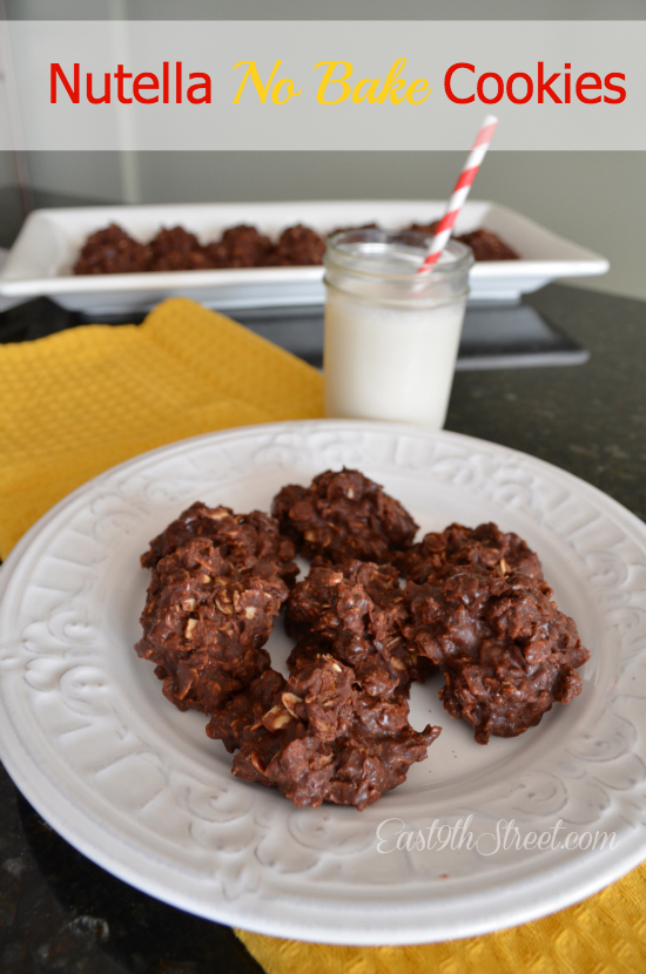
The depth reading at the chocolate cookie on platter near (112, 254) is 701 mm.
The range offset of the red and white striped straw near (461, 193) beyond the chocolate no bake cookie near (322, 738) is 137 mm.
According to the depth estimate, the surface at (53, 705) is 361 mm from the camera.
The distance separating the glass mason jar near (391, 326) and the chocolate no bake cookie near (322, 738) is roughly 236 mm.
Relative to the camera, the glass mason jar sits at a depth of 521 mm.
